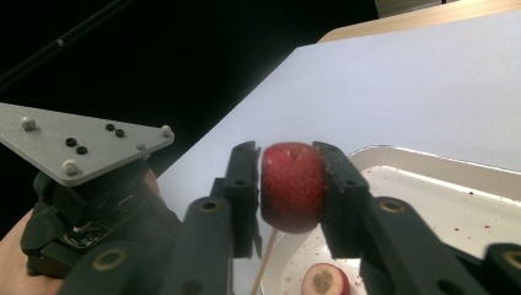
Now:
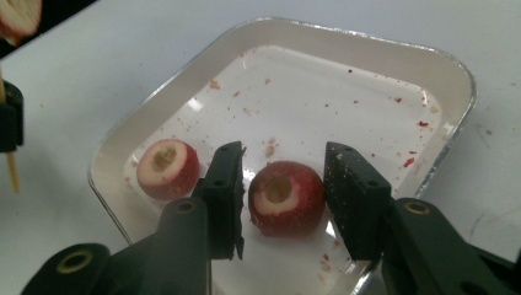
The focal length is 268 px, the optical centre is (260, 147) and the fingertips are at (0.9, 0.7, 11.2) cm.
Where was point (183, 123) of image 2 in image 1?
[322, 242]
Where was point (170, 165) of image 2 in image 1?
[329, 288]
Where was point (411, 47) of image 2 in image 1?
out of view
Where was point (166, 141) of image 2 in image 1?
[321, 265]
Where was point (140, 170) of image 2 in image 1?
[304, 289]
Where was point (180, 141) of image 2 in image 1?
[333, 266]
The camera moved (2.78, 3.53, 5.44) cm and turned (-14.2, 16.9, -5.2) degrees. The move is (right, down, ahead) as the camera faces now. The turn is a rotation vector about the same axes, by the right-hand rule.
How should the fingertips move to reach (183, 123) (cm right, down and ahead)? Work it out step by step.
Same point in image 1: (322, 242)
Lens distortion: small
Corrected for the turn = (322, 242) rotated by (14.2, -16.9, 5.2) degrees = (235, 172)
Disparity in x = 235 - 183 = 52 px
Pixels from centre = 235 - 260 = -25 px
Depth = (focal length × move right - pixels from centre × move ahead) / disparity = (268 × 2.78 - (-25) × 5.44) / 52 = (745.04 - (-136)) / 52 = 881.04 / 52 = 16.9 cm
Right of the camera = (x - centre x) × depth / focal length = (183 - 260) × 16.9 / 268 = -4.9 cm
Down from the camera = (y - centre y) × depth / focal length = (123 - 147) × 16.9 / 268 = -1.5 cm
Offset = (right, down, depth) - fingertips = (-4.9, -1.5, 16.9) - (0.9, 0.7, 11.2) = (-5.8, -2.2, 5.7) cm
Between the fingers? no
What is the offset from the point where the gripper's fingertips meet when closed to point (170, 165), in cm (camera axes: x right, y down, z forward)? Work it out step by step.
Same point in image 1: (329, 288)
Lens distortion: small
Corrected for the turn = (329, 288) rotated by (14.2, -16.9, 5.2) degrees = (237, 211)
Disparity in x = 237 - 170 = 67 px
Pixels from centre = 237 - 260 = -23 px
Depth = (focal length × move right - pixels from centre × move ahead) / disparity = (268 × 2.78 - (-23) × 5.44) / 67 = (745.04 - (-125.12)) / 67 = 870.16 / 67 = 13.0 cm
Right of the camera = (x - centre x) × depth / focal length = (170 - 260) × 13.0 / 268 = -4.4 cm
Down from the camera = (y - centre y) × depth / focal length = (165 - 147) × 13.0 / 268 = 0.9 cm
Offset = (right, down, depth) - fingertips = (-4.4, 0.9, 13.0) - (0.9, 0.7, 11.2) = (-5.3, 0.2, 1.8) cm
Between the fingers? no
